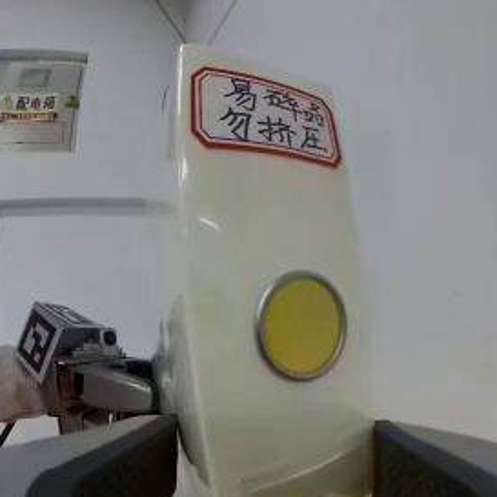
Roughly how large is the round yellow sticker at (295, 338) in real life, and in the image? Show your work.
Physical span: about 3.5 cm
Endpoints: (277, 374), (324, 281)
Apparent span = sqrt((324 - 277)^2 + (374 - 281)^2) = 104 px
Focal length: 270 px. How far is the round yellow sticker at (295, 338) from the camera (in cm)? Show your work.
Distance from the camera = focal length * physical span / apparent span = 270 * 3.5 / 104 = 9.1 cm
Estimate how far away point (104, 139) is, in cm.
87.4
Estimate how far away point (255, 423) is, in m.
0.081
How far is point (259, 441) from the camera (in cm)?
8.1
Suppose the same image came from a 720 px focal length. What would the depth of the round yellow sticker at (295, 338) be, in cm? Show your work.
Distance from the camera = focal length * physical span / apparent span = 720 * 3.5 / 104 = 24.2 cm
